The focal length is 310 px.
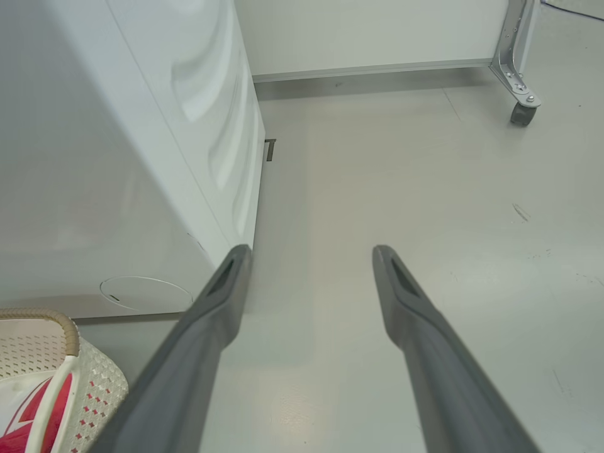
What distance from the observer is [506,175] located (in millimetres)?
573

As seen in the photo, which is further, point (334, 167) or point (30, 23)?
point (334, 167)

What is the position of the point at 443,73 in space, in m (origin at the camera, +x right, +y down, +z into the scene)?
(0.379, -0.409, 0.827)

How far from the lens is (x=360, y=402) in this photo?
0.36 m

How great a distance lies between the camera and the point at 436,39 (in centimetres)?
68.1

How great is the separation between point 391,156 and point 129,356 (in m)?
0.57

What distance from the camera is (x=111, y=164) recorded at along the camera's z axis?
216mm

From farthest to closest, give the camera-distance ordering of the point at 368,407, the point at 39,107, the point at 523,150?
the point at 523,150 > the point at 368,407 > the point at 39,107

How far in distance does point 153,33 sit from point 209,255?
0.20m

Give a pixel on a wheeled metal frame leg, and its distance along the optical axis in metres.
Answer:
[520, 95], 0.633 metres

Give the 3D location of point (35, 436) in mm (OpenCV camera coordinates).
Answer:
(-203, 160, 224)

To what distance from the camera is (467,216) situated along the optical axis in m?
0.52

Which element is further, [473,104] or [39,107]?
[473,104]

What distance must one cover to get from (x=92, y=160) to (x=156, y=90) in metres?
0.07

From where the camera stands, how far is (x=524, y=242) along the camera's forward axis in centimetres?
47.8

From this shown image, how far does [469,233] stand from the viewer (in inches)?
19.71

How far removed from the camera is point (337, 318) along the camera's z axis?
43.0 centimetres

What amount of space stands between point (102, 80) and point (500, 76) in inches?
31.39
